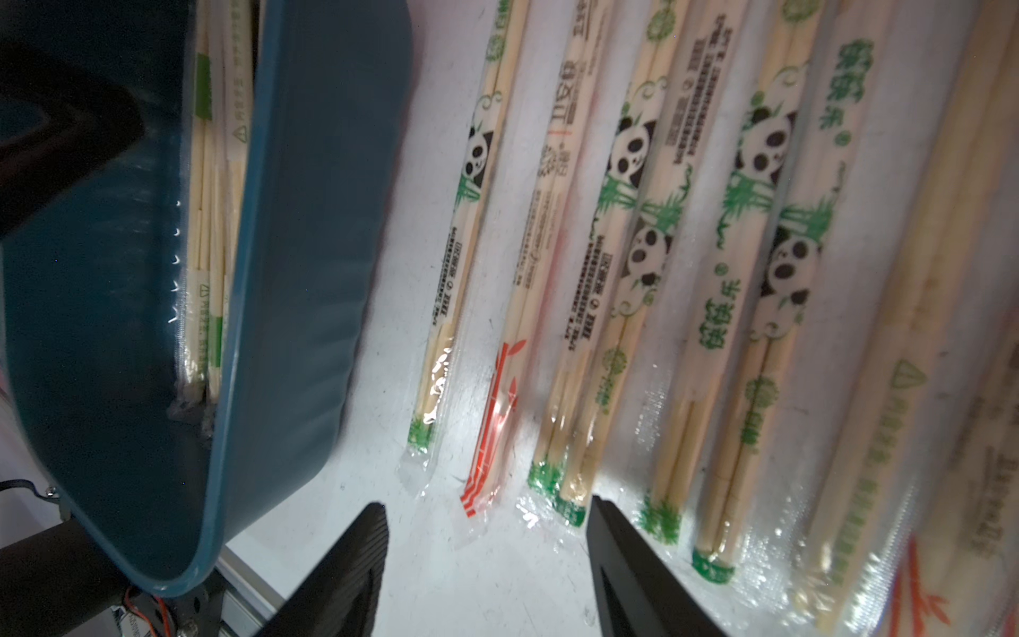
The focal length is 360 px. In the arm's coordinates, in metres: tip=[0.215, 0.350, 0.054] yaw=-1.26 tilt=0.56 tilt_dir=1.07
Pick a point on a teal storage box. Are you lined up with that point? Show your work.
Teal storage box: at (164, 494)
Spot straight below the gripper: (541, 458)
Gap right in the image: about -0.165 m
Gap up in the image: about -0.029 m
Image right, in the arm's axes = (cos(yaw), sin(yaw)) = (cos(-1.26), sin(-1.26)) = (0.306, -0.952)
Image up, in the arm's axes = (-sin(yaw), cos(yaw)) = (0.952, 0.306)
Move = gap right * image right + gap up * image up = -0.165 * (0.306, -0.952) + (-0.029) * (0.952, 0.306) = (-0.078, 0.148) m
Goal = tip + move = (0.215, 0.350) + (-0.078, 0.148) = (0.137, 0.498) m
Distance to move = sqrt((-0.078)^2 + 0.148^2) = 0.167 m
Lined up (within 0.02 m)? 0.167 >= 0.02, so no
